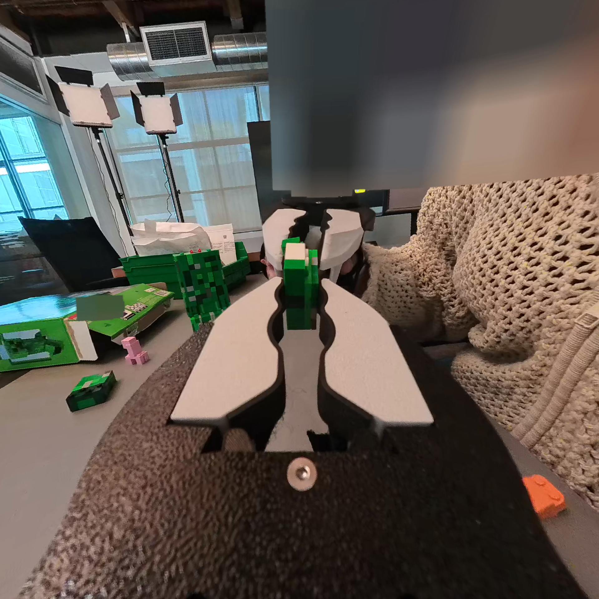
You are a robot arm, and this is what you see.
the spot at pixel column 140, row 350 z distance from camera	15 inches
farther one between the spot at pixel column 457, row 287 and the spot at pixel column 456, row 388	The spot at pixel column 457, row 287
the spot at pixel column 144, row 5 range from camera	111 inches
range offset the spot at pixel column 262, row 195 behind the spot at pixel column 563, row 247	103 inches
d(the spot at pixel column 457, row 287, the spot at pixel column 140, row 350)	17 inches
the spot at pixel column 197, row 55 observed depth	109 inches
